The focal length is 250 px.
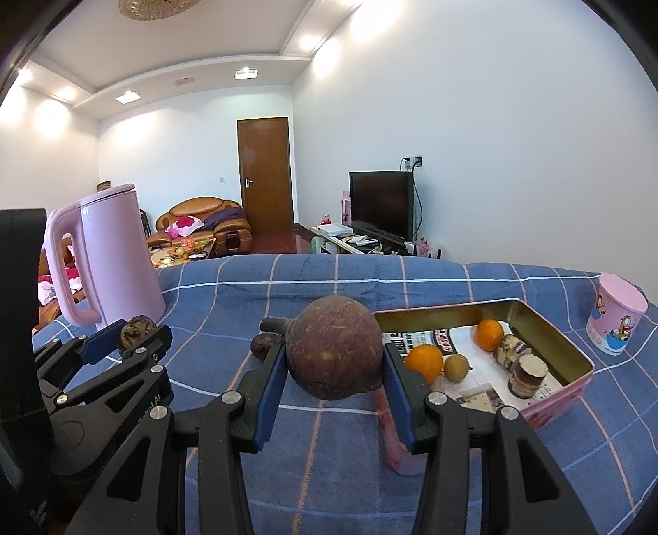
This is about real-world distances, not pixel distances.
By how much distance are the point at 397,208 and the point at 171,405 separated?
1.61 meters

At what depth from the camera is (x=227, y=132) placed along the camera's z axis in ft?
11.14

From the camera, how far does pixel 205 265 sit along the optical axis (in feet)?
1.24

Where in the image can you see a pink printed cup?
(615,315)

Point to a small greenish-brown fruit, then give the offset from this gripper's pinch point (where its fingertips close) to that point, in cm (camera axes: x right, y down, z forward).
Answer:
[457, 367], offset (11.3, 4.0, 7.3)

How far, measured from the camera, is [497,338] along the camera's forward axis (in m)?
0.23

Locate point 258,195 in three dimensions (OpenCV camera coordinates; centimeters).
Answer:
(-125.1, -148.9, 397.8)

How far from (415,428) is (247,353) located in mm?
235

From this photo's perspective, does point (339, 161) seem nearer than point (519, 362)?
No

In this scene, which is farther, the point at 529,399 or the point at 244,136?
the point at 244,136

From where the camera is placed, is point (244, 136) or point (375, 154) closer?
point (375, 154)

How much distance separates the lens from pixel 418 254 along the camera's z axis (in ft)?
4.64

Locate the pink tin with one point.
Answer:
[576, 389]

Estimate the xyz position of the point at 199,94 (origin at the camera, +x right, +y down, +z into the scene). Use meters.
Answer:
(-2.240, -3.199, 2.919)

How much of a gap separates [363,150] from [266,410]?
2332mm

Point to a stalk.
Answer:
(276,325)

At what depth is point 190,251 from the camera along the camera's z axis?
70.26 inches

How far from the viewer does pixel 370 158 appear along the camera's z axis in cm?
195.9

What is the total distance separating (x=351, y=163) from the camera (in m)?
2.26

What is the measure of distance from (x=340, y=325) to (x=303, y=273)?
0.25 meters

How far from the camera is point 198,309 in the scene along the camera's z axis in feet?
1.12
